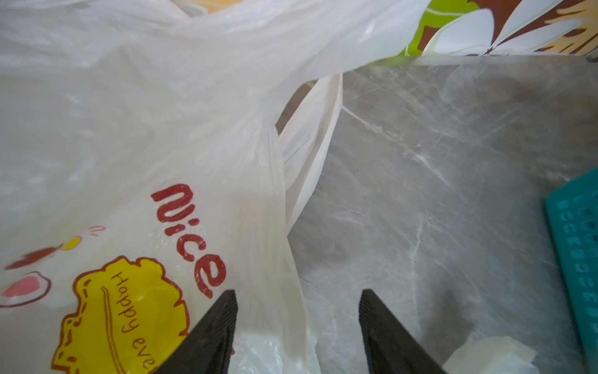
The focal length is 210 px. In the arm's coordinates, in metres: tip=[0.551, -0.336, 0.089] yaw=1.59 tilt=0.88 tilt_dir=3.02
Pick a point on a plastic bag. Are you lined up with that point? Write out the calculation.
Plastic bag: pixel (497, 355)
Going straight down, the gripper lands at: (283, 294)
Offset right in the picture ≈ 0.127 m
Offset up in the picture ≈ -0.030 m
Picture right, in the arm's axes = (cos(yaw), sin(yaw)) = (cos(1.59), sin(1.59)) = (-0.019, 1.000)
Picture up, in the arm's axes = (-sin(yaw), cos(yaw)) = (-1.000, -0.019)
Move = offset right * picture right + offset up * picture up = 0.127 * (-0.019, 1.000) + (-0.030) * (-1.000, -0.019) = (0.028, 0.128) m
Target = tip + move = (0.551, -0.336) + (0.028, 0.128) = (0.579, -0.208) m
Distance to move = sqrt(0.028^2 + 0.128^2) = 0.131 m
Lined up (within 0.02 m)? 0.131 >= 0.02, so no
